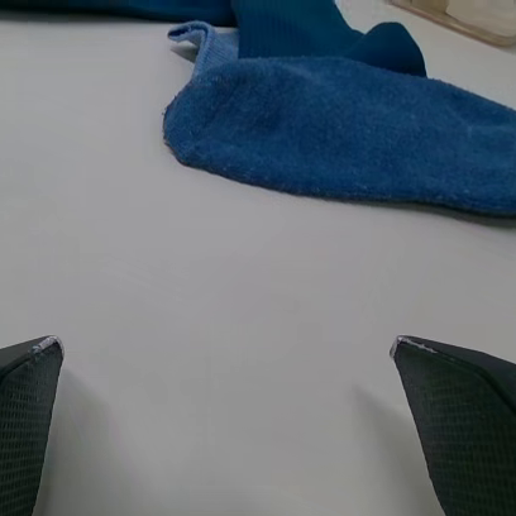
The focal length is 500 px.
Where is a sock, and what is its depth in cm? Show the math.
Location: (278, 28)
Opposite edges: (238, 24), (414, 41)
Apparent span = √((414 − 238)² + (41 − 24)²) = 177 px
Physical span ≈ 8.6 cm
Distance from the camera = focal length × physical span / apparent span = 500 × 8.6 / 177 = 24.3 cm
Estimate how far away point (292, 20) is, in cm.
26.3
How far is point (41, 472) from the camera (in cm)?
9.2
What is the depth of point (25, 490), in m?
0.08
